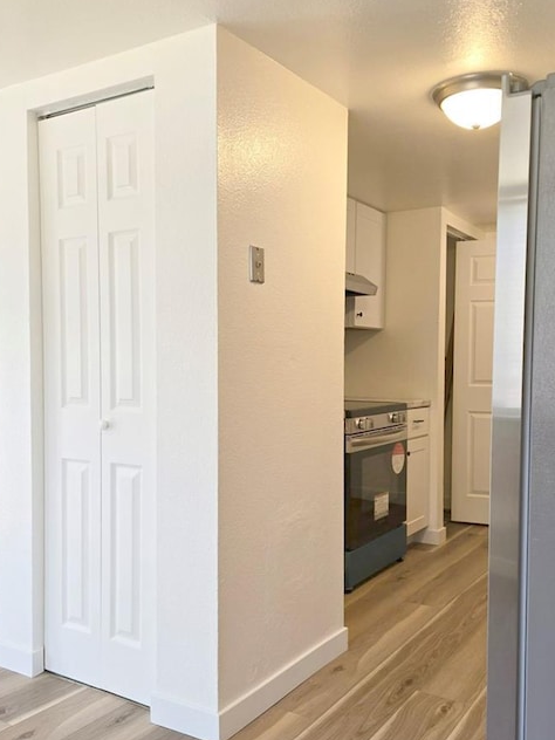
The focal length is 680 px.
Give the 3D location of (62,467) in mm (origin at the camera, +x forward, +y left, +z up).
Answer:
(2504, 798, -363)

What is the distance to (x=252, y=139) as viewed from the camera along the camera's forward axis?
2.20 m

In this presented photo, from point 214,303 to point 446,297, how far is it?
11.4ft

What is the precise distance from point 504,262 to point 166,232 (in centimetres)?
106

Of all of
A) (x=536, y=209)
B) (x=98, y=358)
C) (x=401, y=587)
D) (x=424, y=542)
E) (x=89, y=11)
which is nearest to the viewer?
(x=536, y=209)

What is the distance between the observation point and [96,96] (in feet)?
7.70

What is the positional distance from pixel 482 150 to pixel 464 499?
8.70 feet

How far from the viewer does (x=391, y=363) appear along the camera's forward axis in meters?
4.65

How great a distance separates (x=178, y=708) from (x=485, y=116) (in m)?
2.31

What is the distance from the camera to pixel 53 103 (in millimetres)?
2419

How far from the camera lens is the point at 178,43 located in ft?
6.90

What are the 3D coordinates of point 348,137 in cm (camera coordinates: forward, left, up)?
(309, -32, 105)

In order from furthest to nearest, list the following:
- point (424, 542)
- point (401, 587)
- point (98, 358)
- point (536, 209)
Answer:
point (424, 542) > point (401, 587) > point (98, 358) > point (536, 209)

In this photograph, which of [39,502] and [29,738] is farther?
[39,502]

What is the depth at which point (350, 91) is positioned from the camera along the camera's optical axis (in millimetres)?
2558

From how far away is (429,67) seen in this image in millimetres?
2336

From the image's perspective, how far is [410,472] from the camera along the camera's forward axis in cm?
418

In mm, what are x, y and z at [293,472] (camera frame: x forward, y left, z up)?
(2442, -56, -369)

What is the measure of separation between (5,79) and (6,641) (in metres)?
2.11

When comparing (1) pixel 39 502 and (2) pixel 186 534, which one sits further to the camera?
(1) pixel 39 502

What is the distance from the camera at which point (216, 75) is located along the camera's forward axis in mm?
2031

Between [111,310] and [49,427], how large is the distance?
541 mm

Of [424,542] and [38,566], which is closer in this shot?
[38,566]
